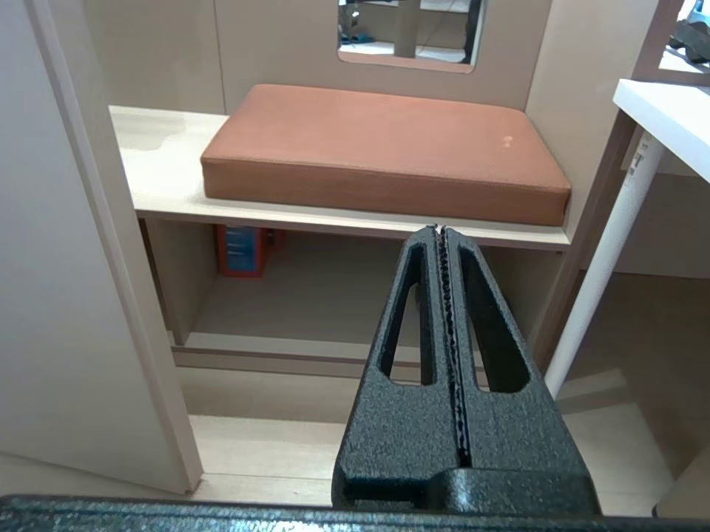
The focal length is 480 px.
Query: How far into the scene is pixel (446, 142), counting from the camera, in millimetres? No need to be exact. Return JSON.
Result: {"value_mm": 1005}
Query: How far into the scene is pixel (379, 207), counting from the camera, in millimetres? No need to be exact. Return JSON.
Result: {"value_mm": 928}
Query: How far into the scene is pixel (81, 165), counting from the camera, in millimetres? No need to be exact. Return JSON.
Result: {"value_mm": 537}
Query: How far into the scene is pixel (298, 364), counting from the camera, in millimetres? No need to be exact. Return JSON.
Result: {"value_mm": 1146}
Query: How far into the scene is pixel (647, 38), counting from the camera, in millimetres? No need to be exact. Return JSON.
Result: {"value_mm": 667}
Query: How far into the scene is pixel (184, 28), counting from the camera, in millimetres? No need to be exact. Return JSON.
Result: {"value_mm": 1174}
